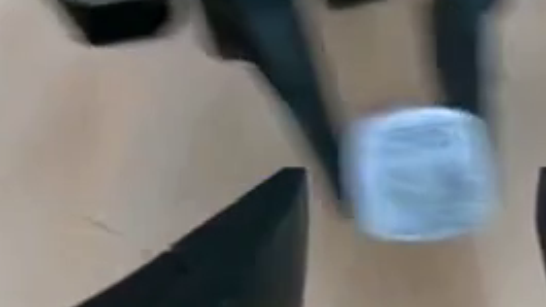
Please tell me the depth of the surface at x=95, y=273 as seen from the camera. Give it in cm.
roughly 24 cm
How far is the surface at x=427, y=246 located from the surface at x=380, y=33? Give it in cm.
roughly 9 cm
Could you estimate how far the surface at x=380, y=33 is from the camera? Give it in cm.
roughly 27 cm
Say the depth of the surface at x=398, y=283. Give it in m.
roughly 0.21 m
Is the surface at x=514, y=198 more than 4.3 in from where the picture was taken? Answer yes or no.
yes
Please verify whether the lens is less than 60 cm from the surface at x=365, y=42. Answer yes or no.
yes
